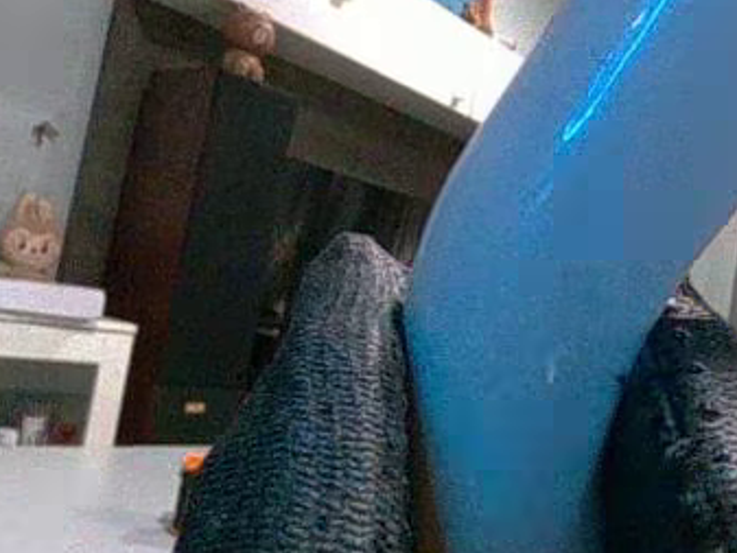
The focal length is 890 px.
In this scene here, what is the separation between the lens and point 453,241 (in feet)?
0.252

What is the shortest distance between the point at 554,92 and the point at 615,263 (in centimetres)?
1.5

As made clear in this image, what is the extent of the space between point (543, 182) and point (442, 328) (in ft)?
0.049

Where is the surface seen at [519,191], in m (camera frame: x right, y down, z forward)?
(0.012, -0.007, 0.072)

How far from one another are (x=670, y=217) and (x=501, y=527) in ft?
0.095

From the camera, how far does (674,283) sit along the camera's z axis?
7.7 cm

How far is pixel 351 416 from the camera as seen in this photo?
6.5 centimetres

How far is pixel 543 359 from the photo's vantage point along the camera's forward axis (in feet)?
0.242

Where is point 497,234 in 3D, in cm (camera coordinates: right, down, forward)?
(1.1, -0.3, 7.3)

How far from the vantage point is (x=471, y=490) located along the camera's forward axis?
7.4 cm

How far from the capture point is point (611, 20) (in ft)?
0.219

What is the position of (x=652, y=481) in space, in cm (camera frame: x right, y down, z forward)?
(2.2, 1.6, 7.0)

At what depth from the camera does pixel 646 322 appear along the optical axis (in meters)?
0.074

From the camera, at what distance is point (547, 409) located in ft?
0.244

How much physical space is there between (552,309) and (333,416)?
2.1 cm

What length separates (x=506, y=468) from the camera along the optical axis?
0.074 m
